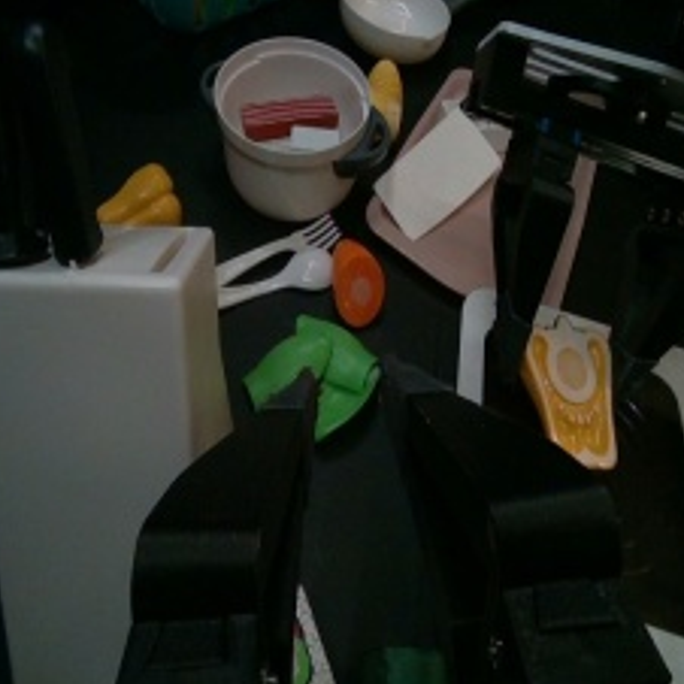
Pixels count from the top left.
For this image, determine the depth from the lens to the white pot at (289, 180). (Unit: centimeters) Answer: approximately 29.8cm
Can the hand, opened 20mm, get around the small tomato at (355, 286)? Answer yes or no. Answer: no
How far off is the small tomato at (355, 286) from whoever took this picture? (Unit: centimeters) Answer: approximately 28.4cm
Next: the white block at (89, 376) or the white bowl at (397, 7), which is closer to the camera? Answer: the white block
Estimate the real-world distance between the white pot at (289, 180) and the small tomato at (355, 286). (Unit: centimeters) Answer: approximately 6.7cm
